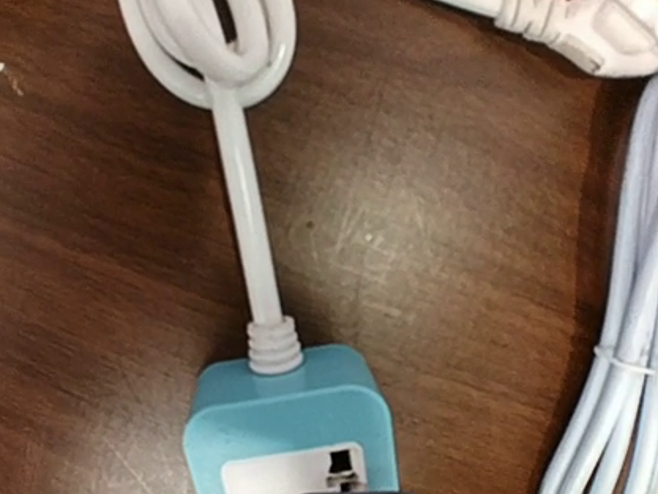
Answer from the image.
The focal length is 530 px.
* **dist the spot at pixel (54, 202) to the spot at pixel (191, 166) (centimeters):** 4.0
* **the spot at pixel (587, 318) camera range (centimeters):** 15.4
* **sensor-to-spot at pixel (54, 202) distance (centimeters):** 13.3
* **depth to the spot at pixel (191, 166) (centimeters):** 13.6
